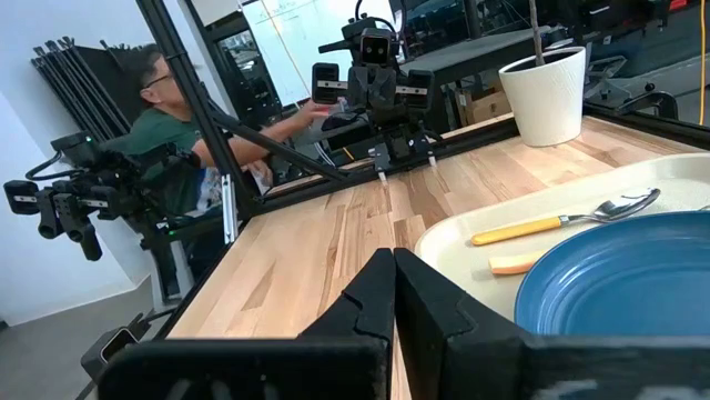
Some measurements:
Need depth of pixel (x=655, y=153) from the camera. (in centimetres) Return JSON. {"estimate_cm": 47.7}
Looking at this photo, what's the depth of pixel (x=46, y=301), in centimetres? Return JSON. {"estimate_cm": 282.3}
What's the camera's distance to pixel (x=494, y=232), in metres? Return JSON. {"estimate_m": 0.417}
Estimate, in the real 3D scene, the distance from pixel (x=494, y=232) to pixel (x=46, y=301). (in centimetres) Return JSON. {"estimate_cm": 367.5}
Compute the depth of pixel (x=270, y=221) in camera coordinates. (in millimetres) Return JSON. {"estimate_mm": 740}
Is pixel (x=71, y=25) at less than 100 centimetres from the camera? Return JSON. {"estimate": false}
